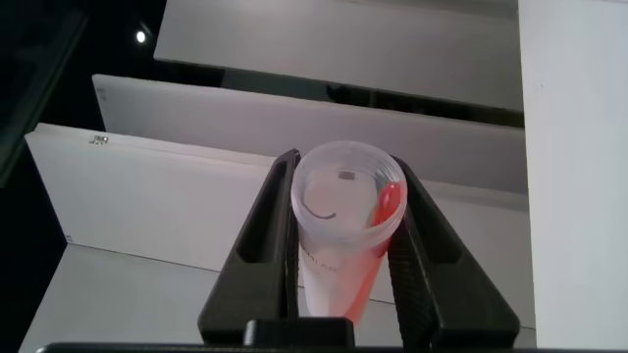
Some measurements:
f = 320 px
Please report the distance between the lens and the spot at pixel x=45, y=229.
(A) 114 centimeters
(B) 70 centimeters
Answer: A
Quick sanity check: the spot at pixel x=177, y=120 more than 70 centimeters out from the camera?
(A) Yes
(B) No
Answer: A
At what distance from the camera does the spot at pixel x=465, y=83 appear?
(A) 139 centimeters
(B) 72 centimeters
(C) 265 centimeters
Answer: A
Give me the range from the camera to the spot at pixel x=175, y=333.
(A) 102 centimeters
(B) 169 centimeters
(C) 61 centimeters
Answer: A
